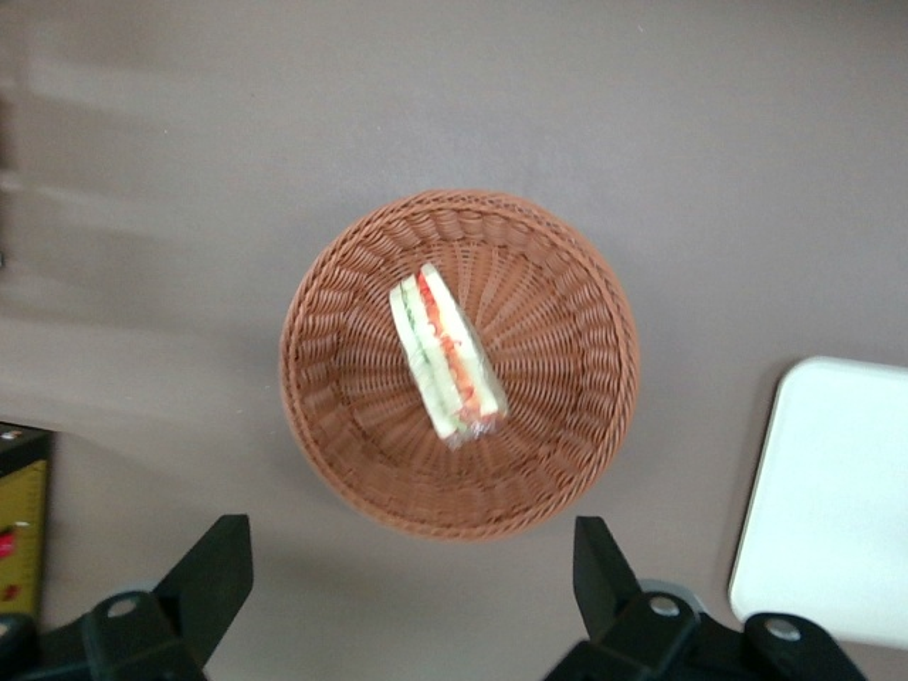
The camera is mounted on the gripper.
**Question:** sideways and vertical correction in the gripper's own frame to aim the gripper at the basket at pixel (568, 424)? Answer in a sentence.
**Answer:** It's 11.3 centimetres to the right and 7.1 centimetres down in the gripper's frame.

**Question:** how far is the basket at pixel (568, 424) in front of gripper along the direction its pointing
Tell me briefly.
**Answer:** Close to 32.3 centimetres.

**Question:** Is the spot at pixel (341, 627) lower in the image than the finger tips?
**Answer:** Yes.

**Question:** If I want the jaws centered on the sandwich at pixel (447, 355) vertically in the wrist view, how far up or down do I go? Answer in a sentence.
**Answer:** It's 0.7 centimetres up.

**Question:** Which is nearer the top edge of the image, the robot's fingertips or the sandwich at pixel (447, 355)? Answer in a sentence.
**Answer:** The sandwich at pixel (447, 355) is nearer the top of the image than the robot's fingertips.

